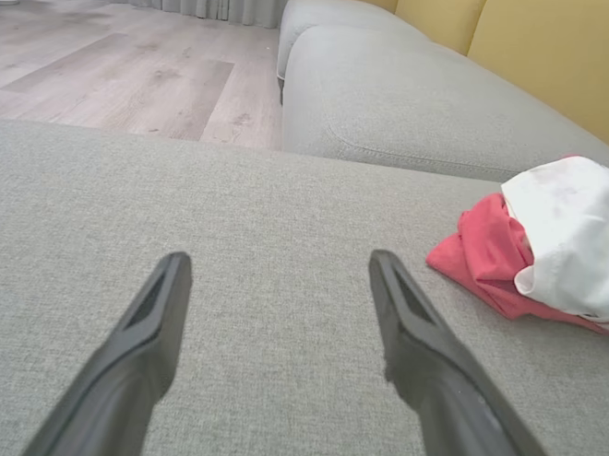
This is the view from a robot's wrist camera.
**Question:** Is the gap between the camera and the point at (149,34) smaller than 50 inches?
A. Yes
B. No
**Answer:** B.

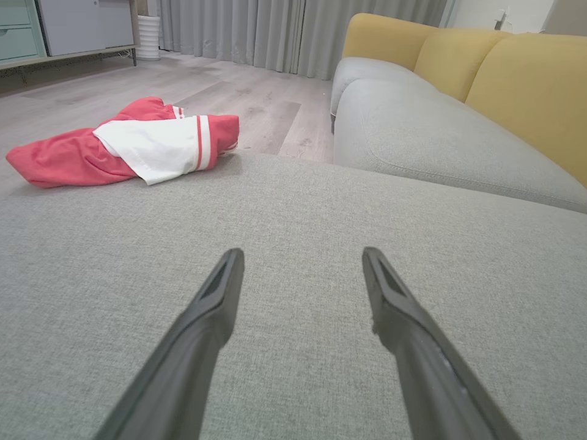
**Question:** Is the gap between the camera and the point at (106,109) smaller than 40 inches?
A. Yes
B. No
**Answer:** B.

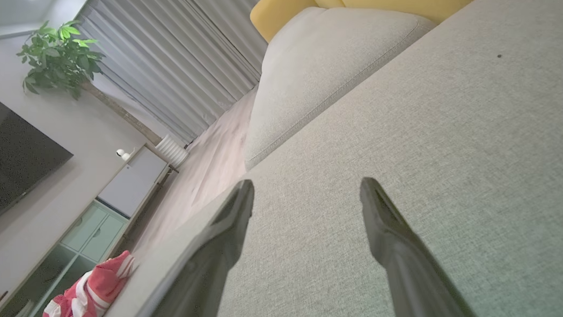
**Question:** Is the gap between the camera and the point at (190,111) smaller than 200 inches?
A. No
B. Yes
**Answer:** B.

